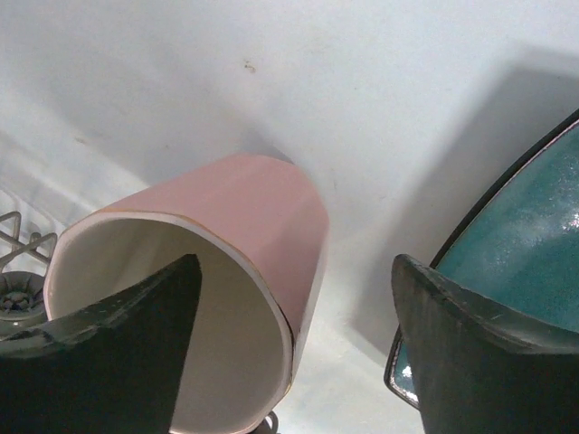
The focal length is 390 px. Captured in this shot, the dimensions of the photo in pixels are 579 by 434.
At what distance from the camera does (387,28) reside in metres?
0.173

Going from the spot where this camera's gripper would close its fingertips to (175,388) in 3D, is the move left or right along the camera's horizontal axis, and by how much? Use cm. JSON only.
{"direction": "left", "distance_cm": 3.7}

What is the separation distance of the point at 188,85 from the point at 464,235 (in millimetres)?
157

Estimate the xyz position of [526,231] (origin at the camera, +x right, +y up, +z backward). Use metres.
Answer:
(0.104, -0.007, -0.169)

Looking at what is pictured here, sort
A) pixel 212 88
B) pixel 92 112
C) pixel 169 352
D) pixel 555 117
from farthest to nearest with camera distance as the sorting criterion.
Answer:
pixel 92 112
pixel 212 88
pixel 555 117
pixel 169 352

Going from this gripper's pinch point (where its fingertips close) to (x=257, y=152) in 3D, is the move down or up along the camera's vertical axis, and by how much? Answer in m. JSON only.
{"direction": "up", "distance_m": 0.053}

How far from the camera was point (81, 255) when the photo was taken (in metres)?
0.127

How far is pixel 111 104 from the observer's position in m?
0.221

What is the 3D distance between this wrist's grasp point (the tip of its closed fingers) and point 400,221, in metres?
0.078

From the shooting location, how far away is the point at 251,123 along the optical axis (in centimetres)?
20.4

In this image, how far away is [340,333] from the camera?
0.767 feet

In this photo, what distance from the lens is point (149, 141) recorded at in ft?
0.732

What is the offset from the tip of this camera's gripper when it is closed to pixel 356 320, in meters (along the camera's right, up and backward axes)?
(0.038, -0.043, -0.079)

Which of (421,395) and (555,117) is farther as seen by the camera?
(555,117)

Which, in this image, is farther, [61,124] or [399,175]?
[61,124]

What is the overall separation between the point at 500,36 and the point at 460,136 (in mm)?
44

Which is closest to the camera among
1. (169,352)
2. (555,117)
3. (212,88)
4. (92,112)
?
(169,352)

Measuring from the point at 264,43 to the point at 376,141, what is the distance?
0.237 ft

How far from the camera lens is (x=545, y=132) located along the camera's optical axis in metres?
0.170

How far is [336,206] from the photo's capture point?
0.207 metres

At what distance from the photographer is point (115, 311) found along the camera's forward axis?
0.092 metres

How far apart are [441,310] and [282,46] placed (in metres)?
0.145

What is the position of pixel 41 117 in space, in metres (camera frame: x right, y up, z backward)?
(-0.151, 0.060, -0.237)

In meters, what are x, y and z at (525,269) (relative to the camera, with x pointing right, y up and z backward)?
(0.108, -0.024, -0.176)

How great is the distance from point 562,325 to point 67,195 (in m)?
0.289

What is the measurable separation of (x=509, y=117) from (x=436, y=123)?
0.031 metres

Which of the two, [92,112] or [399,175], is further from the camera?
[92,112]
